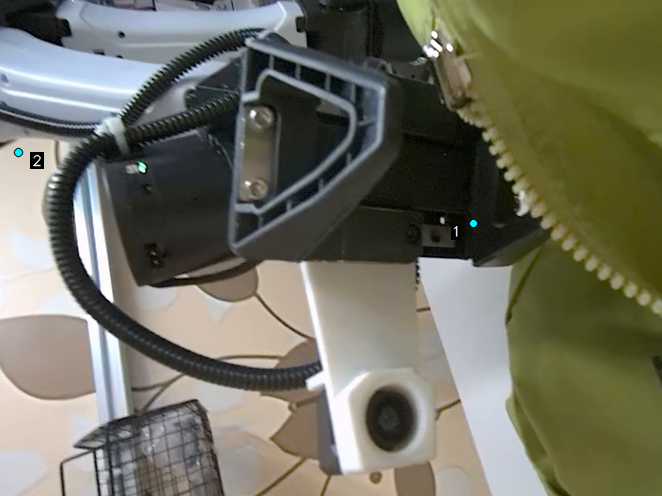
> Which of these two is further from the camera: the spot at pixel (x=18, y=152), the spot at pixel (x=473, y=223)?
the spot at pixel (x=18, y=152)
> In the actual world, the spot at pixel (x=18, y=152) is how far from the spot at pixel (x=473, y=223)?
74.2 centimeters
